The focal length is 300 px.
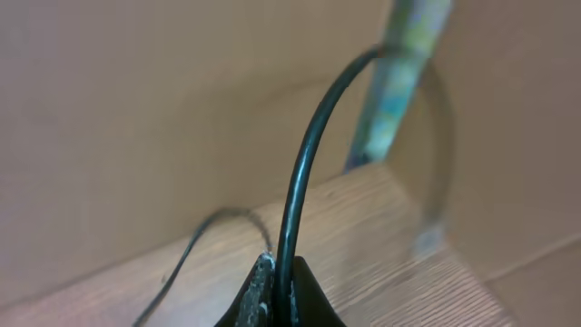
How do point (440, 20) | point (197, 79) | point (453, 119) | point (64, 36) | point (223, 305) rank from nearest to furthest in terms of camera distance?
point (64, 36)
point (197, 79)
point (440, 20)
point (453, 119)
point (223, 305)

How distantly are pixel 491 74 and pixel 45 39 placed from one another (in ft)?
1.166

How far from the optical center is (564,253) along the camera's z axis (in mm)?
272

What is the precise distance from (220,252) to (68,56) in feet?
0.952

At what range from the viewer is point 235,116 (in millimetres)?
298

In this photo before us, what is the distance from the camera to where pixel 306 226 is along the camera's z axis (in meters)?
0.428

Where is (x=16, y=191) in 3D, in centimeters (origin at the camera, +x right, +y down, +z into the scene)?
(-23.0, 2.4, 24.7)

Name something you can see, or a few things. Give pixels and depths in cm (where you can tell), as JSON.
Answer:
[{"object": "brown cardboard wall", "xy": [136, 108], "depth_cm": 24.3}, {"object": "black cable", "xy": [307, 163]}]

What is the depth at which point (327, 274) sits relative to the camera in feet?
1.263

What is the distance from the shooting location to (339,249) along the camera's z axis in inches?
15.98

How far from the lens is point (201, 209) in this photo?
38.4cm

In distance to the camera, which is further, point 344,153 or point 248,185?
point 344,153

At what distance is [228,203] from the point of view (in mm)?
402

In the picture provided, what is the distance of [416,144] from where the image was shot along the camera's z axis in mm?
392

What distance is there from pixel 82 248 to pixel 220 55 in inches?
10.75

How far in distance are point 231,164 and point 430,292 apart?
0.295 m

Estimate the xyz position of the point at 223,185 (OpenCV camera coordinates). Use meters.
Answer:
(-0.080, 0.029, 0.371)

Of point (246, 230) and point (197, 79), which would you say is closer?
point (197, 79)
